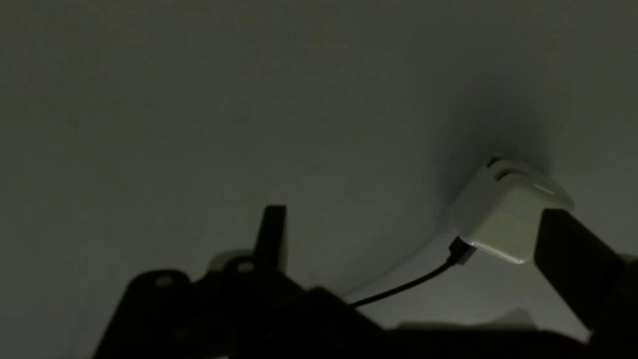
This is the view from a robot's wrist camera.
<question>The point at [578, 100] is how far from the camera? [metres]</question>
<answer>approx. 0.230m</answer>
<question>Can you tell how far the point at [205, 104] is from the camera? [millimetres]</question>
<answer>approx. 222mm</answer>
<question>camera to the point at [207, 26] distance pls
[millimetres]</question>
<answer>approx. 203mm</answer>
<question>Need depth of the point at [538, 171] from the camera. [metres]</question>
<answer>approx. 0.246m</answer>
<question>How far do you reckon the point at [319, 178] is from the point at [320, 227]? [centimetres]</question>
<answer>approx. 3.3cm</answer>
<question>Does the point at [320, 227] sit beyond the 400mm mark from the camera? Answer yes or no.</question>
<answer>no</answer>
